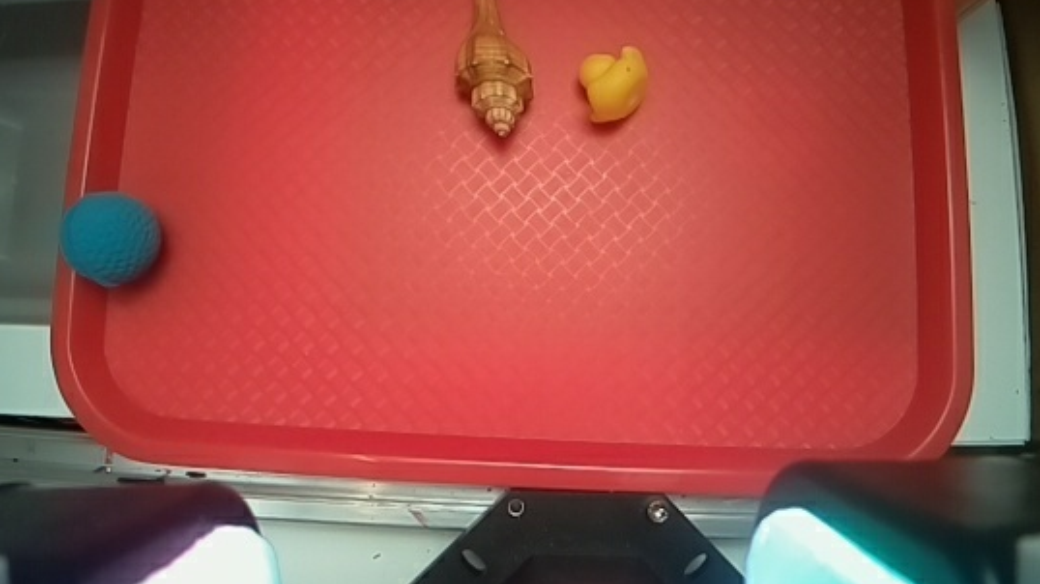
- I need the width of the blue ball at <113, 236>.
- approx. 4.6 cm
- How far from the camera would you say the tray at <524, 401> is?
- approx. 30.9 cm
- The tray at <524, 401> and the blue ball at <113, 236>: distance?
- approx. 21.0 cm
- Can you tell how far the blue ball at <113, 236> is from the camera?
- approx. 29.4 cm
